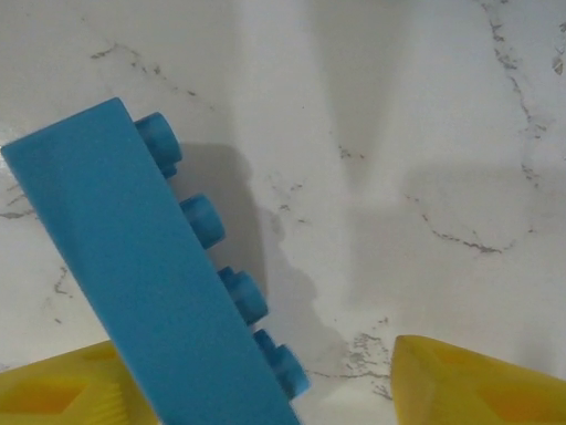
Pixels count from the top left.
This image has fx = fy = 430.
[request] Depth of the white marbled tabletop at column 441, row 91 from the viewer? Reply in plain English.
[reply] Looking through the camera, the white marbled tabletop at column 441, row 91 is about 10.7 centimetres away.
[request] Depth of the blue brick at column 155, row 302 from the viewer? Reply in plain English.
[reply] Looking through the camera, the blue brick at column 155, row 302 is about 6.8 centimetres away.
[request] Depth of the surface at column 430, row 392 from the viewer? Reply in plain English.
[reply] Looking through the camera, the surface at column 430, row 392 is about 7.2 centimetres away.
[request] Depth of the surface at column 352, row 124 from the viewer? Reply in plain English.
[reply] Looking through the camera, the surface at column 352, row 124 is about 10.4 centimetres away.
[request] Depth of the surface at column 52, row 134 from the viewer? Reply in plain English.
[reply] Looking through the camera, the surface at column 52, row 134 is about 6.6 centimetres away.
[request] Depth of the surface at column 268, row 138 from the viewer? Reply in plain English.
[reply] Looking through the camera, the surface at column 268, row 138 is about 10.1 centimetres away.
